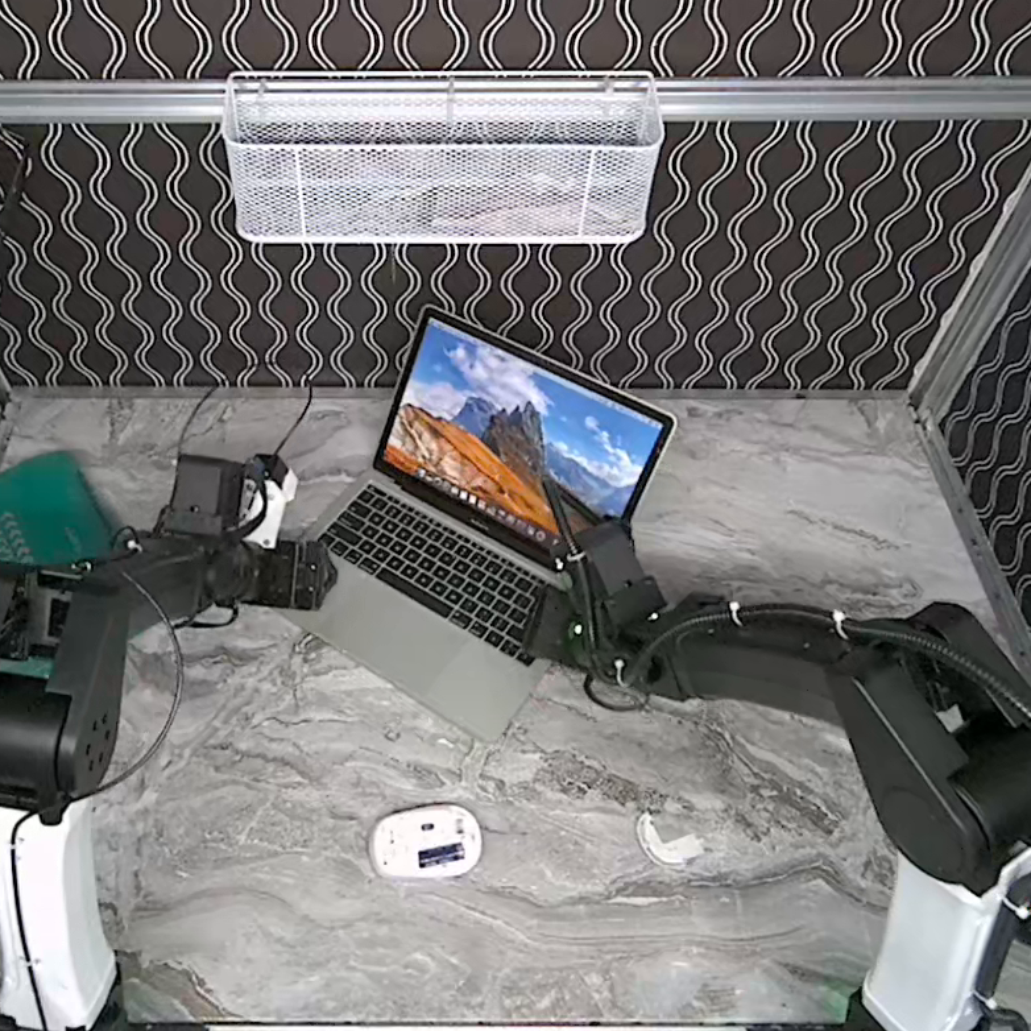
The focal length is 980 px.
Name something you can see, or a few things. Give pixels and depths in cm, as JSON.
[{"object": "white wire mesh basket", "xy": [409, 157], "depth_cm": 104.2}]
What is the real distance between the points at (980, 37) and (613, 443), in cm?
50.8
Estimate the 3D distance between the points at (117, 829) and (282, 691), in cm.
19.6
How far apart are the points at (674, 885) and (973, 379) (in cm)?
74.2
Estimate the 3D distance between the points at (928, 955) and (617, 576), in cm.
32.4
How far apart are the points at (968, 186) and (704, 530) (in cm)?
45.4
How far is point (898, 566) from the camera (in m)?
1.064
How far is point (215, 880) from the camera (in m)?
0.861
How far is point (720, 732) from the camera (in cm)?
95.1
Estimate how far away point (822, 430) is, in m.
1.203
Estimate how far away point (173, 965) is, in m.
0.817
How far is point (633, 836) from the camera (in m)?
0.880
